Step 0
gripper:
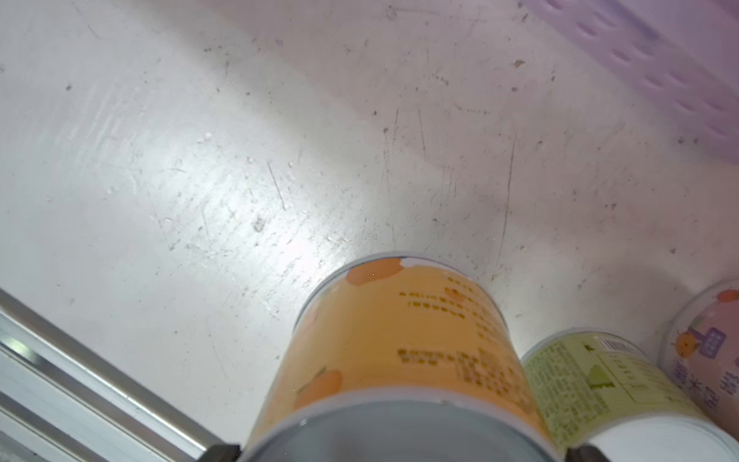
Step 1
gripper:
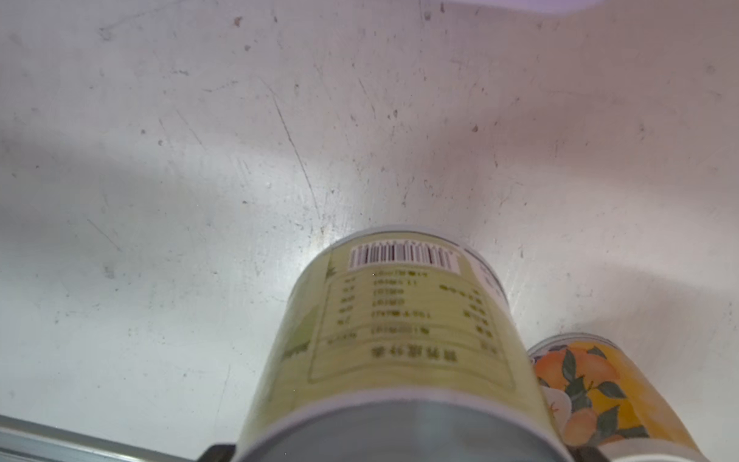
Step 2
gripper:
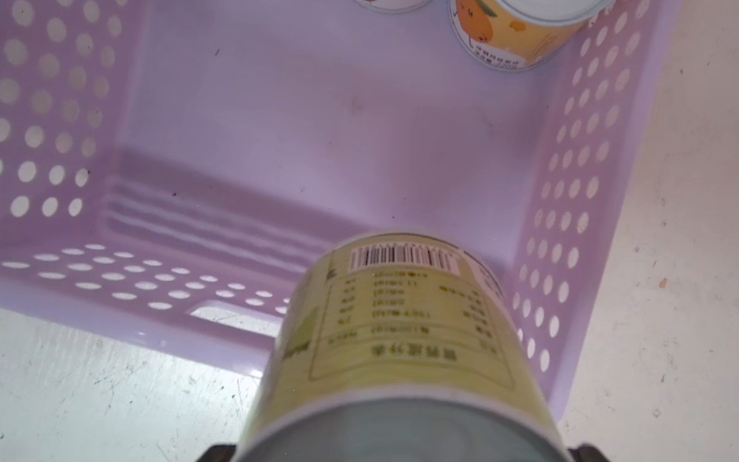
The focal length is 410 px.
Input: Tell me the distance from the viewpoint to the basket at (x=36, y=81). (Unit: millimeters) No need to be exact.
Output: around 192 mm
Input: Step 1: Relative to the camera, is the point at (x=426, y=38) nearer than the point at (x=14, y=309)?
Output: yes
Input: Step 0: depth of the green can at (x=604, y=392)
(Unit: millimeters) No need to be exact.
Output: around 139 mm
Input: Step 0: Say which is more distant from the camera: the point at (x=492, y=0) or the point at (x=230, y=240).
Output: the point at (x=230, y=240)
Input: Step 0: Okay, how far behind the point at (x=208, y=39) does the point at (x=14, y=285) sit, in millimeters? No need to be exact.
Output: around 35 mm
